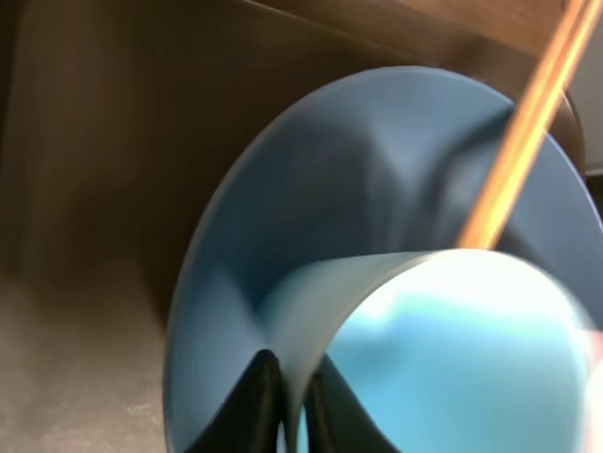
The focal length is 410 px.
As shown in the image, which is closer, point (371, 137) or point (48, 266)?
point (48, 266)

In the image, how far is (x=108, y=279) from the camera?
0.14 meters

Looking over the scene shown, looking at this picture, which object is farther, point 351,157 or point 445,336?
point 351,157

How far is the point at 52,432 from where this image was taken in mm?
131

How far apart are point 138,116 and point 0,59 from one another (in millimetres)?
46

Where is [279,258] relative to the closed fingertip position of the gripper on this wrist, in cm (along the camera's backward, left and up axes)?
(-6.6, 0.4, 2.1)

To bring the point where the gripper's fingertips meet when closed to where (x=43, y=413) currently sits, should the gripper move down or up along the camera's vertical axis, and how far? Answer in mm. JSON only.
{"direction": "down", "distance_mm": 28}

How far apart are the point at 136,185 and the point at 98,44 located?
5.3 cm

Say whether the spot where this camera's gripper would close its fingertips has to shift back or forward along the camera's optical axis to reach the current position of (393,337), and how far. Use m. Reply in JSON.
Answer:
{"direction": "forward", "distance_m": 0.053}

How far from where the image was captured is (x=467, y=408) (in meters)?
0.13

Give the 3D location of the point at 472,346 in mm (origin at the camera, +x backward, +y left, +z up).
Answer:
(-132, -55, -39)

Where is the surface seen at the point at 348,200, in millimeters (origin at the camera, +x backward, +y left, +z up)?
(-175, -20, 11)

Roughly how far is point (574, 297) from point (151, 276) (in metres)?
0.19

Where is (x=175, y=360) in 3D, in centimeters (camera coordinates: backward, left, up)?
(-13.4, 4.2, -4.4)

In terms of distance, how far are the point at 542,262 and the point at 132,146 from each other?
189 mm

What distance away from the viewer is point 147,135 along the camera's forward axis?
0.15 m

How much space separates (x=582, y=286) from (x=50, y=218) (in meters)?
0.23

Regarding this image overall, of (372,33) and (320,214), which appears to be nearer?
(320,214)

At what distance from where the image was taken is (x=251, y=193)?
153 millimetres

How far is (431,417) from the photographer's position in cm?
13.1

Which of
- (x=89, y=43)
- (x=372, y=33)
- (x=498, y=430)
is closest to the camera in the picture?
(x=498, y=430)

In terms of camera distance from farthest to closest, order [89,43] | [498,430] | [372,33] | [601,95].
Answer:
1. [601,95]
2. [372,33]
3. [89,43]
4. [498,430]

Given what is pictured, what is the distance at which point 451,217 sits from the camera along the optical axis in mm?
194

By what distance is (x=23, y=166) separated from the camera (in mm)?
133

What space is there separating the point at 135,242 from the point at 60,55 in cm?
7.1

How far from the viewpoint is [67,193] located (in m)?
0.14

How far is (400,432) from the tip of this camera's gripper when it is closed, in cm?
5.9
